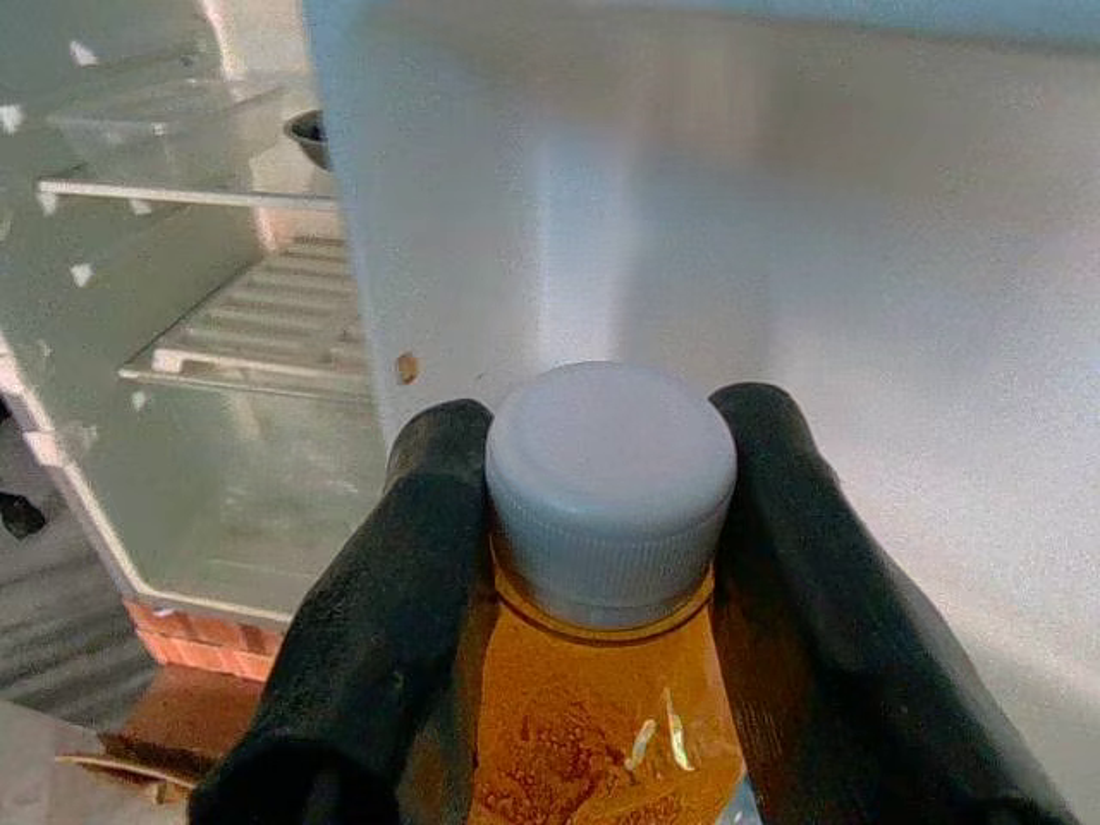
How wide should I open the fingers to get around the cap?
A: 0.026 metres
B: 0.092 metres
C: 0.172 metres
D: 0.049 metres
A: 0.026 metres
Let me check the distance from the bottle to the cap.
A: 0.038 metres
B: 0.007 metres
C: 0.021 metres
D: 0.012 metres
A: 0.038 metres
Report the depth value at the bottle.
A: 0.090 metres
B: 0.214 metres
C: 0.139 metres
A: 0.090 metres
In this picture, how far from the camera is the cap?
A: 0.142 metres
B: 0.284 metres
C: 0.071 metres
C: 0.071 metres
